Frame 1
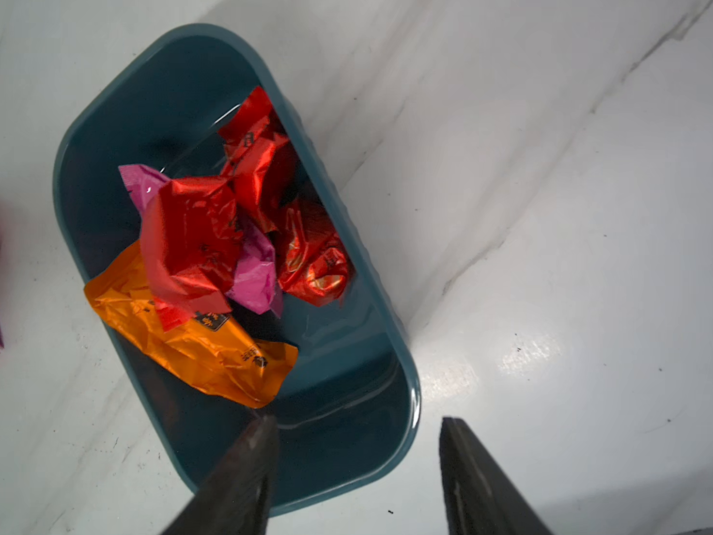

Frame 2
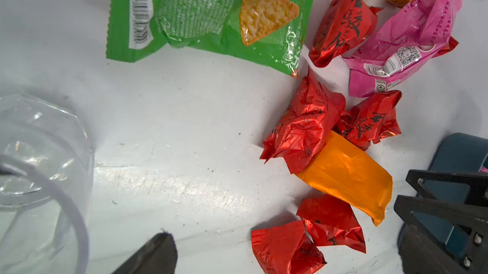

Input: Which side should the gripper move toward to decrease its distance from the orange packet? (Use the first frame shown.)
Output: left
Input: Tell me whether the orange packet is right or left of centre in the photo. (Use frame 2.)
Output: right
